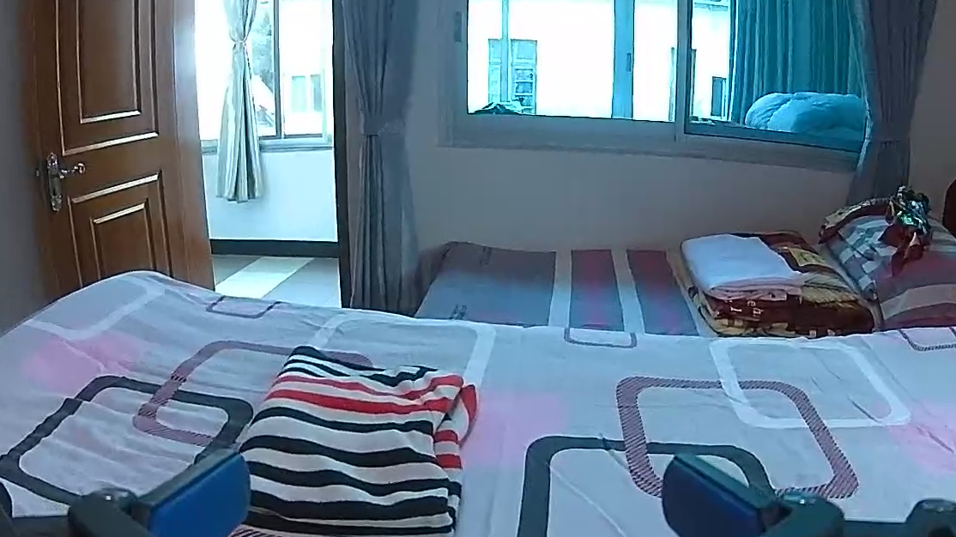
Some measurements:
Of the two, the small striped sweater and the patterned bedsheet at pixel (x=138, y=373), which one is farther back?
The patterned bedsheet.
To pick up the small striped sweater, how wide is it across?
8.2 in.
